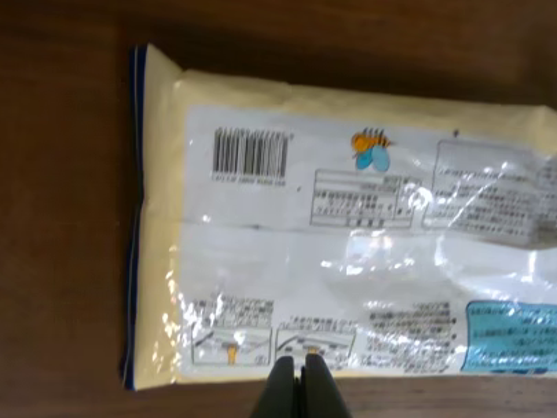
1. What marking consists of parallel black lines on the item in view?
A barcode
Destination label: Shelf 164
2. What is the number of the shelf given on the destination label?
164
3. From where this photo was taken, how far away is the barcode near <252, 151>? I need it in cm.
Approx. 15.9 centimeters
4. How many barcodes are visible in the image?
One
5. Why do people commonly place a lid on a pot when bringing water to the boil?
A lid traps heat, so the water boils more quickly.
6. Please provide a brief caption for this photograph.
Printed packet on a brown surface
